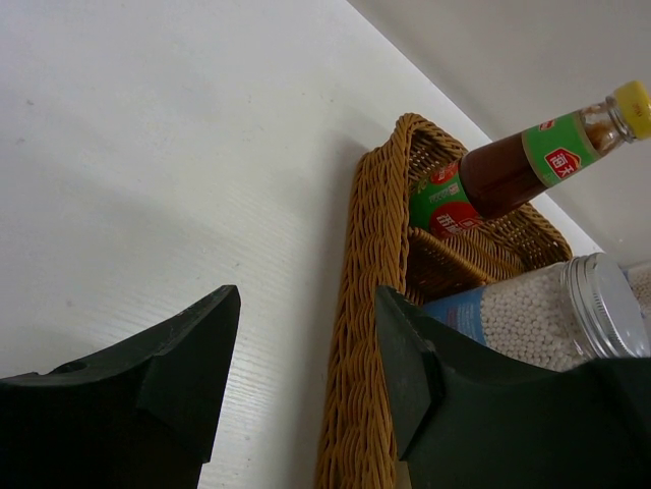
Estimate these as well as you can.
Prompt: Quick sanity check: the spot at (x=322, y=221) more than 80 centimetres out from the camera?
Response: no

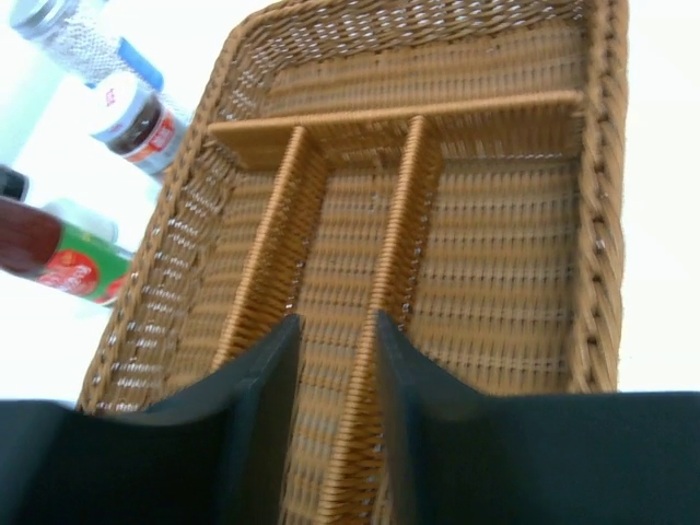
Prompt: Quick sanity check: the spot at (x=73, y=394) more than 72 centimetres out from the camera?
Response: no

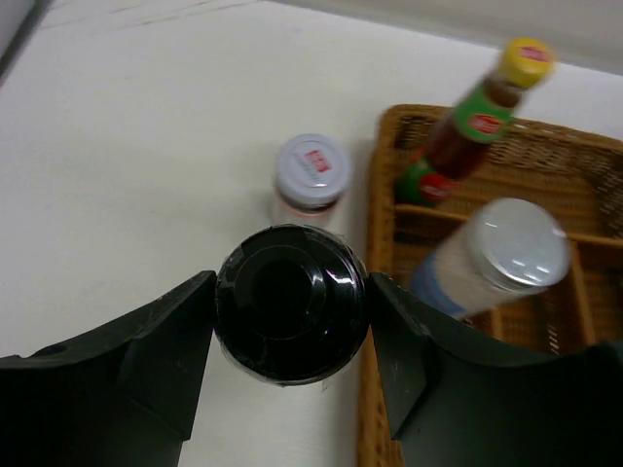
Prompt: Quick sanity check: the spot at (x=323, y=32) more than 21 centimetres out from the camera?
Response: yes

